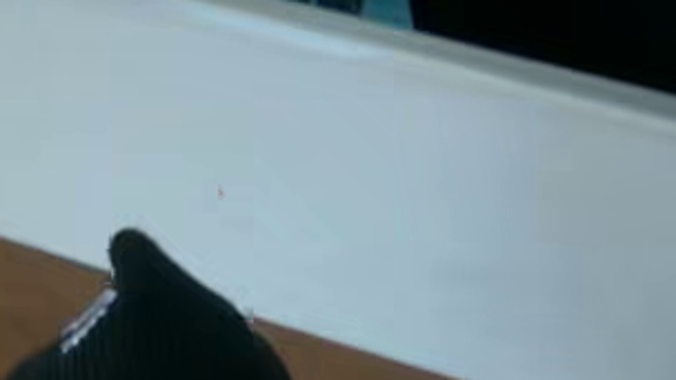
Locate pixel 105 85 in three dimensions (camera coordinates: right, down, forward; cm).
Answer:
(-26.0, -11.6, 78.7)

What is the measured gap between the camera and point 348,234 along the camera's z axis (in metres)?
0.818

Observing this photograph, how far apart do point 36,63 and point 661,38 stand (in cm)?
64.7

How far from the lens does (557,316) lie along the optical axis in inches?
32.18

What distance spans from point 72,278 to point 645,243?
65.4 centimetres

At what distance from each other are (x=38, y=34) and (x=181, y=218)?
262 mm

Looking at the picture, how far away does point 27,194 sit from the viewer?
0.875 meters

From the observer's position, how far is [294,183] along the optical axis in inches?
31.50

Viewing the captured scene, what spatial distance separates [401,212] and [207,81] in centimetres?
25.0

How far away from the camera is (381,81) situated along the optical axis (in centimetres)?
73.0

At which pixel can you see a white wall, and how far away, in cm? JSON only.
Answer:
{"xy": [476, 203], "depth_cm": 77.2}

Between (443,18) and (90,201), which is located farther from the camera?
(90,201)

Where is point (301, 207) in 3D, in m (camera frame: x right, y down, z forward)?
(-0.043, 0.020, 0.812)

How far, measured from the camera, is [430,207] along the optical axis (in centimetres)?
78.3

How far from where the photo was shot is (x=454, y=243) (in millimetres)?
798

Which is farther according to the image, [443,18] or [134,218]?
[134,218]

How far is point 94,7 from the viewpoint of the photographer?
2.454 feet
